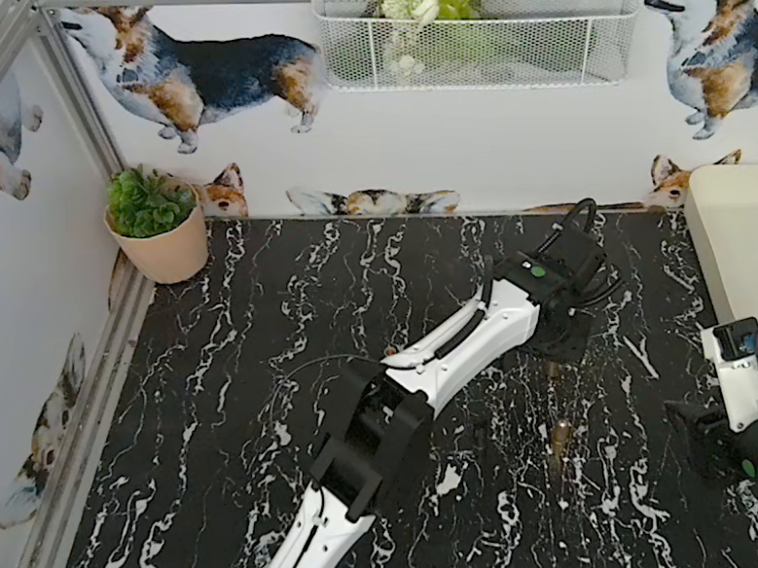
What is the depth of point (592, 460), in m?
0.955
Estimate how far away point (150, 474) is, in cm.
94.5
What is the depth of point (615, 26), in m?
0.982
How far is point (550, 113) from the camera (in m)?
1.118
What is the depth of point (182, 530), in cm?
90.1
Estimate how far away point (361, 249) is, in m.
1.202
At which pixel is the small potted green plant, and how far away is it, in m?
(158, 220), 1.052 m
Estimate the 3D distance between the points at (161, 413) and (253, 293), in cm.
22.8
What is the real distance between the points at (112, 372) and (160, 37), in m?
0.488
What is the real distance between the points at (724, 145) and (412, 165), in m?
0.511
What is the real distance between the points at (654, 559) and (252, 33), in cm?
86.7
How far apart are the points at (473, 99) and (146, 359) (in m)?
0.620
